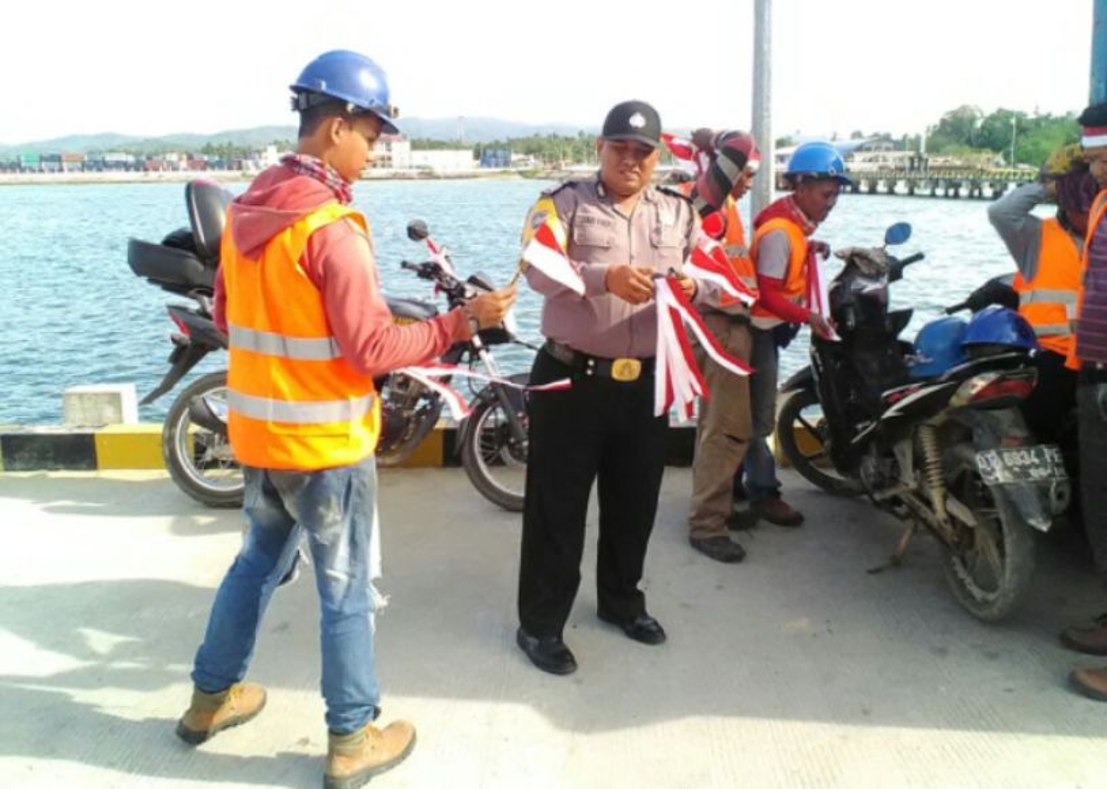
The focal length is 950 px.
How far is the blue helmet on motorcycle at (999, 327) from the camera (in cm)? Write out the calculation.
Edge pixels: (962, 339), (1037, 343)
True size ~ 27.2 cm
Size in pixels = sqrt((1037 - 962)**2 + (343 - 339)**2) = 75 px
Depth = focal length * true size / size in pixels = 950 * 27.2 / 75 = 344.5 cm
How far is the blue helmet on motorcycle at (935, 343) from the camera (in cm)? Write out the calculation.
Edge pixels: (940, 317), (939, 375)
True size ~ 23.0 cm
Size in pixels = sqrt((940 - 939)**2 + (375 - 317)**2) = 58 px
Depth = focal length * true size / size in pixels = 950 * 23.0 / 58 = 376.7 cm
